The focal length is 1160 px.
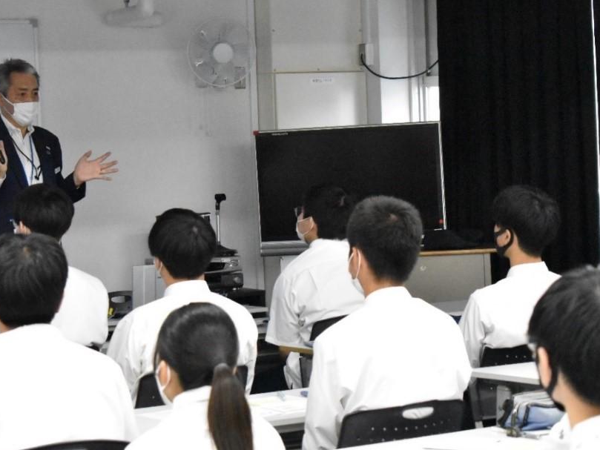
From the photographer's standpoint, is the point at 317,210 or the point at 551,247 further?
the point at 551,247

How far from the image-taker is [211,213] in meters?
6.96

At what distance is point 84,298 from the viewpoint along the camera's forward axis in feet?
13.7

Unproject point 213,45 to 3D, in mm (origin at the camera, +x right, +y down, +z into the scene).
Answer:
(-507, -1058, 6814)

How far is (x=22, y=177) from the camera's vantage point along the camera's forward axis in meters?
5.19

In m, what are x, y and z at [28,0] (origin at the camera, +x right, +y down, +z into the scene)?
(-1.51, -1.25, 6.38)

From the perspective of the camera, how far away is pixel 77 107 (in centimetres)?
654

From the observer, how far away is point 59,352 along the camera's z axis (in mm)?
2539

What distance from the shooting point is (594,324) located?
1510 mm

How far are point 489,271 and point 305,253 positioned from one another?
1.90m

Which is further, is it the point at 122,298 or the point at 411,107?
the point at 411,107

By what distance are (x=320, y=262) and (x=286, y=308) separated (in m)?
0.25

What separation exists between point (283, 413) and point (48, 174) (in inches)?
99.1

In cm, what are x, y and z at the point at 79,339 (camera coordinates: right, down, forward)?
(-79, 41, 415)

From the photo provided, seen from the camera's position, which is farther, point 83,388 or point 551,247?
point 551,247

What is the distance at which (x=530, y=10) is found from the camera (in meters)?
6.47

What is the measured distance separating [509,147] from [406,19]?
115cm

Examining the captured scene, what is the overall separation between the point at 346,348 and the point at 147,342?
845mm

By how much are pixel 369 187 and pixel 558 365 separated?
5.32 metres

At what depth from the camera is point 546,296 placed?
1582 millimetres

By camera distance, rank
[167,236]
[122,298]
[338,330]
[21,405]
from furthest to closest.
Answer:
1. [122,298]
2. [167,236]
3. [338,330]
4. [21,405]

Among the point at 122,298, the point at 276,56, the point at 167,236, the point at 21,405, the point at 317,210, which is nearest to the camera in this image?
the point at 21,405

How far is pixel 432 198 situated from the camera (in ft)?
22.4
